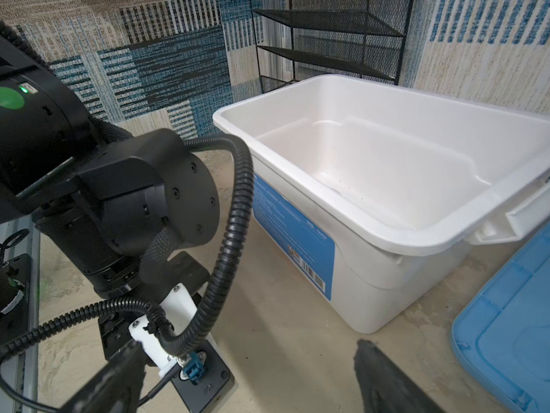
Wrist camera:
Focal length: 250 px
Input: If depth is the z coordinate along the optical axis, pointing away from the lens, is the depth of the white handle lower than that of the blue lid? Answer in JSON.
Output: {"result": "yes"}
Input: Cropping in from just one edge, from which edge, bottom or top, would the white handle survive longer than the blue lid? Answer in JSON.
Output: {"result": "bottom"}
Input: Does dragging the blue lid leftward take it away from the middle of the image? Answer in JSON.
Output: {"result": "no"}
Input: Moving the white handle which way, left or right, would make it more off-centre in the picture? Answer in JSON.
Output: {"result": "right"}
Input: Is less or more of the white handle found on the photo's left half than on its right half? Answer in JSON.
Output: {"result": "less"}
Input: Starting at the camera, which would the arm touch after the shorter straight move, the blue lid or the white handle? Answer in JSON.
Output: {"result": "the white handle"}
